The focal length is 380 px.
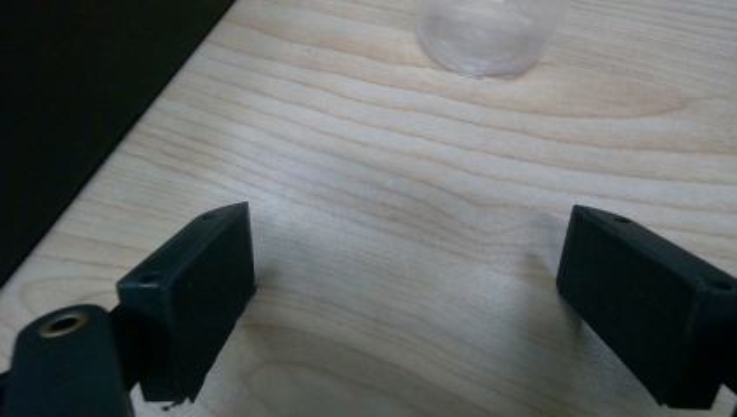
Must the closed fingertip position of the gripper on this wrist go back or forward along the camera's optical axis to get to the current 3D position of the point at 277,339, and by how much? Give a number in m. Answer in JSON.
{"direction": "back", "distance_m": 0.018}

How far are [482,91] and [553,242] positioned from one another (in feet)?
0.190

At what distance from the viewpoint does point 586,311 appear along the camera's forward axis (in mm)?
81

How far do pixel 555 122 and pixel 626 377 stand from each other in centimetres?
7.7

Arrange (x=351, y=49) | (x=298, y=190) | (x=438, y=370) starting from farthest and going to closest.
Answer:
(x=351, y=49) > (x=298, y=190) > (x=438, y=370)

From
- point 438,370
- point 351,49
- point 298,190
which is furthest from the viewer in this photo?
point 351,49

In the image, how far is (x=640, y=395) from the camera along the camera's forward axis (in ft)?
0.287

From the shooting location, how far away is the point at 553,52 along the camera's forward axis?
140mm

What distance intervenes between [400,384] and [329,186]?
0.058 meters

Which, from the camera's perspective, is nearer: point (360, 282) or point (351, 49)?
point (360, 282)

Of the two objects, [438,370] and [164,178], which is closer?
[438,370]

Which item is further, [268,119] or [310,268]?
[268,119]

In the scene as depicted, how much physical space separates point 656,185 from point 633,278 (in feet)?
0.206

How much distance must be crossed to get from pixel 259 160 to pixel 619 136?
0.380ft

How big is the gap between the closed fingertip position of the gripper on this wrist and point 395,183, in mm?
14

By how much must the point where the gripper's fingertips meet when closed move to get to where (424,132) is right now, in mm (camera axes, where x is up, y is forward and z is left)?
(31, 11, -10)

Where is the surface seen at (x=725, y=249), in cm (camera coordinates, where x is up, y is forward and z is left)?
(-1.1, 10.4, -9.9)

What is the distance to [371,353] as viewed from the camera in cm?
9.2

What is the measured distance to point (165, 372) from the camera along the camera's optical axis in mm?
61

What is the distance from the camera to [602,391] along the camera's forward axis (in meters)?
0.088

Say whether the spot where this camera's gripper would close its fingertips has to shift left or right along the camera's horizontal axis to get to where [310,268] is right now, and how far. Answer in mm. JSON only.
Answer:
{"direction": "left", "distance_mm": 24}

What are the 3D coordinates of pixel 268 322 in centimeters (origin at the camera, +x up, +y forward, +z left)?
(-2.9, 9.6, 2.5)

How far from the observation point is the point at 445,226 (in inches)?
4.24

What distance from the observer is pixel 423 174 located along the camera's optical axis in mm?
116

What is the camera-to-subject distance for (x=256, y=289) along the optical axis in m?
0.100

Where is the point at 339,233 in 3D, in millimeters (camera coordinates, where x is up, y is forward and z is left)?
(-7, 107, 8)
